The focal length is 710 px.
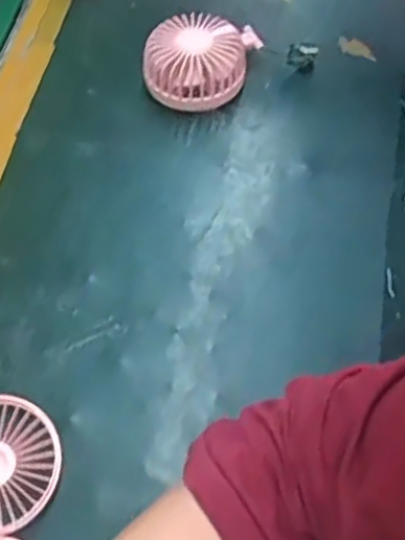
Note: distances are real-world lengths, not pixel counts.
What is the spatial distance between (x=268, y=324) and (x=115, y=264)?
12.5 centimetres

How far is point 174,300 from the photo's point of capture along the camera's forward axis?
53.5 centimetres

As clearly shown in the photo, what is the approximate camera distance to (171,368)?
50.4 centimetres

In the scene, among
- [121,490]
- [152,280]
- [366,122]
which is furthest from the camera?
[366,122]

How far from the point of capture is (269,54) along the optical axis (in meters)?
0.630

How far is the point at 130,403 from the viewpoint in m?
0.495

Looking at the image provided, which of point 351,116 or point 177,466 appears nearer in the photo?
point 177,466

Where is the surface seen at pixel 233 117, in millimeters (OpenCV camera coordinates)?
(26, -131, 600)

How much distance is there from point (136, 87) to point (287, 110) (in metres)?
0.139

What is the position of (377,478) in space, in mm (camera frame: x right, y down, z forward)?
(74, 89, 313)

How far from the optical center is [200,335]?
0.521m

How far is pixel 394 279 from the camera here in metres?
0.542

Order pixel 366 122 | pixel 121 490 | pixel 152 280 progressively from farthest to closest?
1. pixel 366 122
2. pixel 152 280
3. pixel 121 490

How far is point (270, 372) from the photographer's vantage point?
1.677 feet

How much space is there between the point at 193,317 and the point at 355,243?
13.9 centimetres

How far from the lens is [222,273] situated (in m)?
0.542

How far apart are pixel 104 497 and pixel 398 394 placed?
0.226m

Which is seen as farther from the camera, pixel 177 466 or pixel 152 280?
pixel 152 280

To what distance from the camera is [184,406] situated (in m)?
0.492

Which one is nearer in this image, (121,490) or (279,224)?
(121,490)

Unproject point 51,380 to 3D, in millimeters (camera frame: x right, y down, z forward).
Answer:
(-108, 79, 501)

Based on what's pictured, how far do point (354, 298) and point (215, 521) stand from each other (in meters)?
0.224

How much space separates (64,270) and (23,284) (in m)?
0.033
